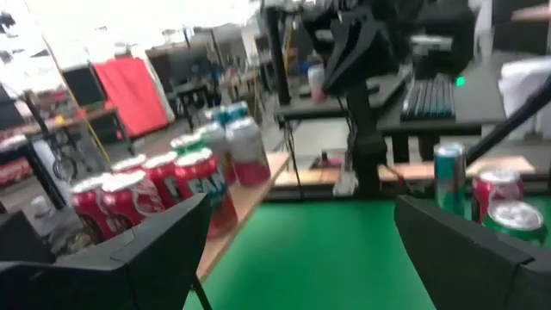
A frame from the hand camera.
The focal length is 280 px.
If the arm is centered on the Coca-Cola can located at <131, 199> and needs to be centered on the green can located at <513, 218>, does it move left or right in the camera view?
right
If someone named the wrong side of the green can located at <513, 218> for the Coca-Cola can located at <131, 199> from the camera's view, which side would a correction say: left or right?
left
